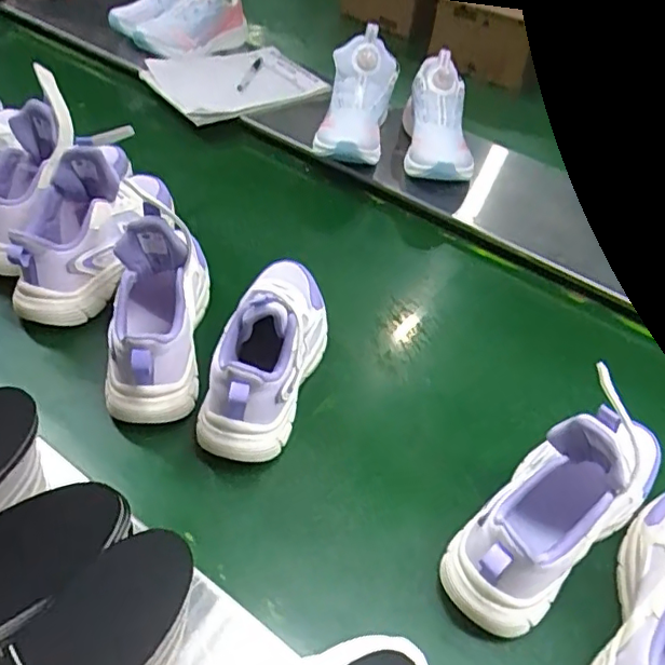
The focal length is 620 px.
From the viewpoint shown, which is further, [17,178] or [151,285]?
[17,178]

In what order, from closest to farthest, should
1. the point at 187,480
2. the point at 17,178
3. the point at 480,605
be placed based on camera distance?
1. the point at 480,605
2. the point at 187,480
3. the point at 17,178

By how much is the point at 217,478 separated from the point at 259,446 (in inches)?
1.98

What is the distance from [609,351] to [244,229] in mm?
526

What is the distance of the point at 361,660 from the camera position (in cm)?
38.5

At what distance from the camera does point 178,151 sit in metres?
0.884

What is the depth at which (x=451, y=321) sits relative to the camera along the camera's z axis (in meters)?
0.846

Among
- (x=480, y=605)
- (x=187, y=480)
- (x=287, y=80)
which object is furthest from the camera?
(x=287, y=80)

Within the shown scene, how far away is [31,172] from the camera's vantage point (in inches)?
27.81

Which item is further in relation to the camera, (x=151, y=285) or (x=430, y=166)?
(x=430, y=166)

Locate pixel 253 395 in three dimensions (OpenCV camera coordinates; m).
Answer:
(-0.066, 0.052, 0.509)

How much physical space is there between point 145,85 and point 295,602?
83.8 centimetres

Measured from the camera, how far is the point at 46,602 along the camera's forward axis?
0.385 m

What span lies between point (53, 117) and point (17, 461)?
1.343 feet

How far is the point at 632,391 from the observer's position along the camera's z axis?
721mm

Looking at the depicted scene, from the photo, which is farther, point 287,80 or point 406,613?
point 287,80

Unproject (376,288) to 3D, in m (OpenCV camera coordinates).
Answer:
(0.063, -0.063, 0.886)

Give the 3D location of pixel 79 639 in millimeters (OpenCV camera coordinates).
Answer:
(-152, 185, 370)

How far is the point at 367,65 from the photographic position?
854mm

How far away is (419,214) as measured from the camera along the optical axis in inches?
33.34

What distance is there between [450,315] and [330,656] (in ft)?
1.754

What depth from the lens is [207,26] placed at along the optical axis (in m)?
1.024

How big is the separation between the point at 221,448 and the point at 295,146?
1.629ft
